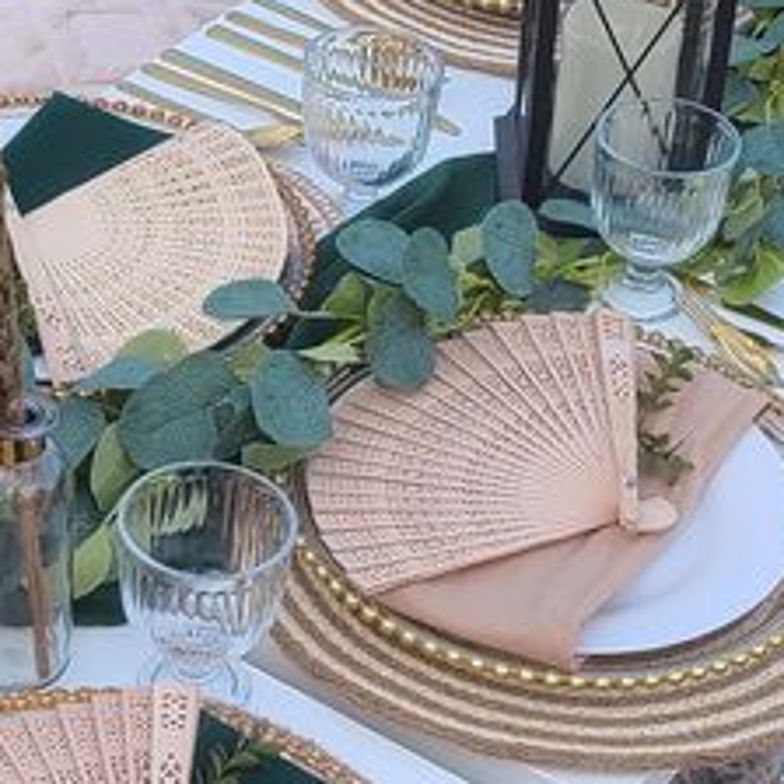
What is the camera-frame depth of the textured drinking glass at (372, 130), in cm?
139.6
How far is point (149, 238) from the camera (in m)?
1.293
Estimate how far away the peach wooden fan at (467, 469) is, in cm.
118.1
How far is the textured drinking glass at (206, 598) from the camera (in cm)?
104.0
